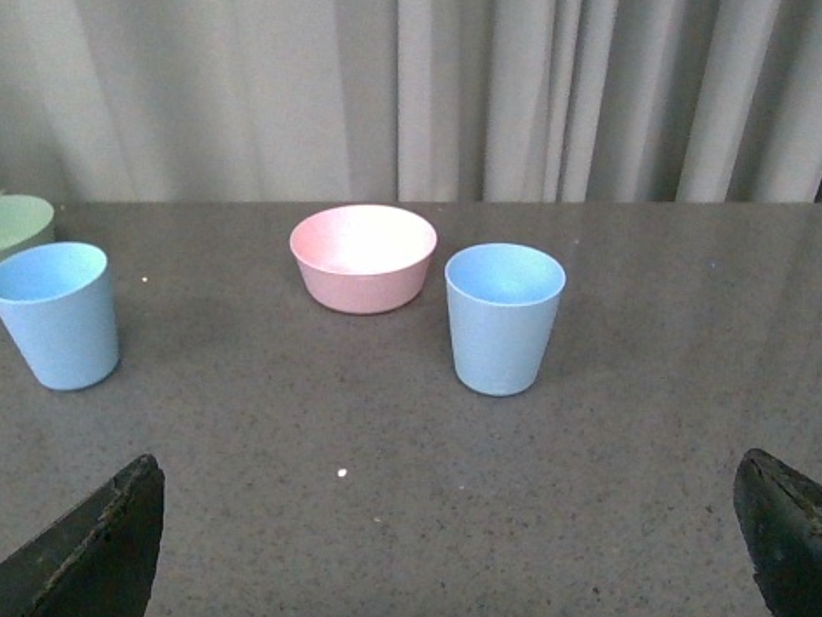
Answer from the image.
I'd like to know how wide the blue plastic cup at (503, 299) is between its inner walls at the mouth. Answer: 7.2 centimeters
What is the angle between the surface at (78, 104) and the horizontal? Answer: 86 degrees
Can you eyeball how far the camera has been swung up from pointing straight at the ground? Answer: 57 degrees
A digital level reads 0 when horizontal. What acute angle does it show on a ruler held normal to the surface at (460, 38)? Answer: 4 degrees
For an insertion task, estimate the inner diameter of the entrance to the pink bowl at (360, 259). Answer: 11.3 centimeters
